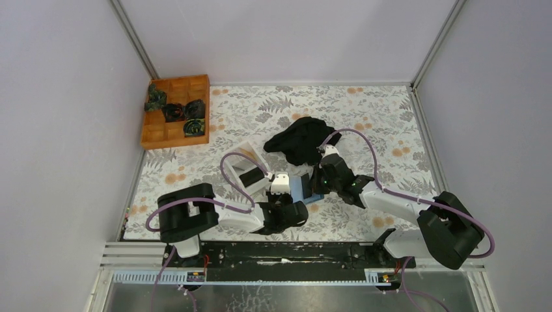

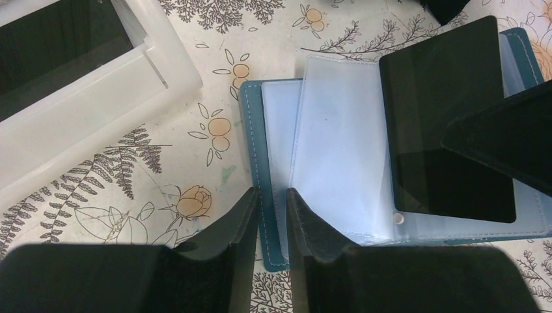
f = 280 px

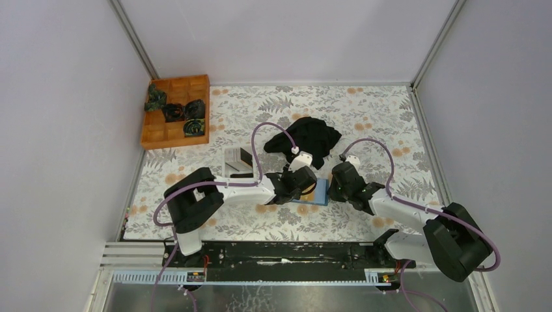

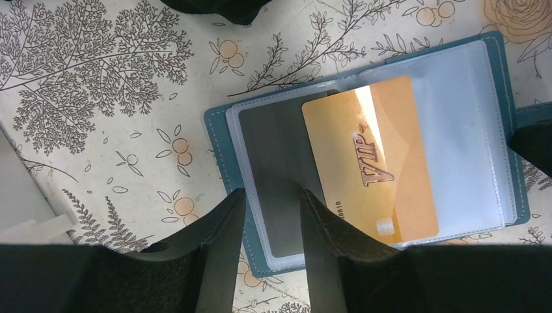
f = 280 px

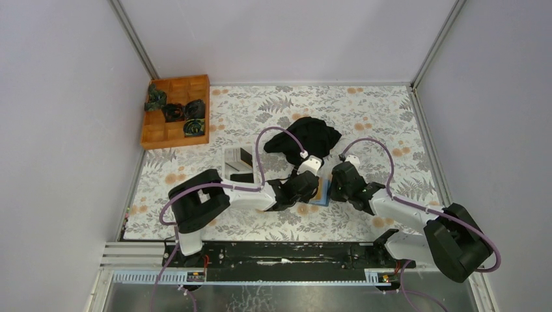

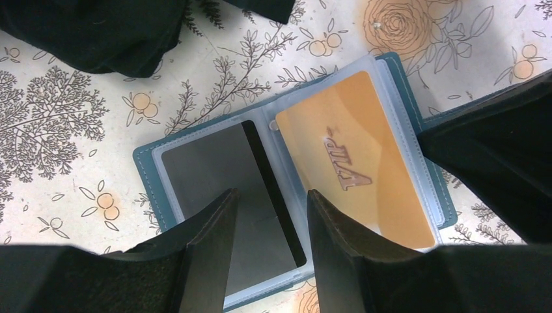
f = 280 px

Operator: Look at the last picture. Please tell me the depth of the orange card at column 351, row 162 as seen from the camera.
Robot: In camera coordinates, the orange card at column 351, row 162 has a depth of 13.9 cm.
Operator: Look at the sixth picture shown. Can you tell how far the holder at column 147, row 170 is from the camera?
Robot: The distance from the camera to the holder at column 147, row 170 comes out to 15.3 cm.
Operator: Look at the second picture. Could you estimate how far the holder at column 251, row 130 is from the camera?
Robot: The estimated depth of the holder at column 251, row 130 from the camera is 15.2 cm.
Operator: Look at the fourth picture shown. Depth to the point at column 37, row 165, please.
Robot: Looking through the camera, the point at column 37, row 165 is about 17.2 cm away.
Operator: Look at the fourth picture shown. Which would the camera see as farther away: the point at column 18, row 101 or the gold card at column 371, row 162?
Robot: Given the point at column 18, row 101 and the gold card at column 371, row 162, the farther one from the lens is the point at column 18, row 101.
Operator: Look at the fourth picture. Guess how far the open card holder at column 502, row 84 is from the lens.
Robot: The scene depth at the open card holder at column 502, row 84 is 14.2 cm.
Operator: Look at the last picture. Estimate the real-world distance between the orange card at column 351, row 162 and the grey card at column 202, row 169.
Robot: In the real scene, the orange card at column 351, row 162 and the grey card at column 202, row 169 are separated by 7.9 cm, point to point.
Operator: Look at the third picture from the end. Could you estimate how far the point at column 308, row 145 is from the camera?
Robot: The picture puts the point at column 308, row 145 at a depth of 14.9 cm.
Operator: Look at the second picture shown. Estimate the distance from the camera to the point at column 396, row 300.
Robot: The point at column 396, row 300 has a depth from the camera of 3.0 cm.
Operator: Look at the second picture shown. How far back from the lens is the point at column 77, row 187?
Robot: The point at column 77, row 187 sits 14.5 cm from the camera.
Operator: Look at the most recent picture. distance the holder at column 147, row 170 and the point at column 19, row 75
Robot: The distance from the holder at column 147, row 170 to the point at column 19, row 75 is 9.3 cm.
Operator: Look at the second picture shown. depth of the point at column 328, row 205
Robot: Along the camera's viewing axis, the point at column 328, row 205 is 14.9 cm out.
